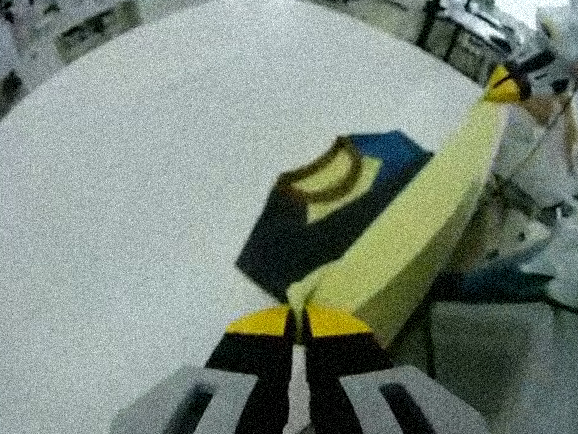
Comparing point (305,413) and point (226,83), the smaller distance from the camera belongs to point (305,413).
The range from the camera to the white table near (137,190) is 33 cm.
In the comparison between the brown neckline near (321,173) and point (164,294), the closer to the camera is point (164,294).
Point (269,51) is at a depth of 53 cm.
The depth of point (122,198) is 32 cm.
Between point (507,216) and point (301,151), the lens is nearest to point (301,151).
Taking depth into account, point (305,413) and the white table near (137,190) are 35 cm apart.
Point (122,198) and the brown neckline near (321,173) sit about 29 cm from each other.
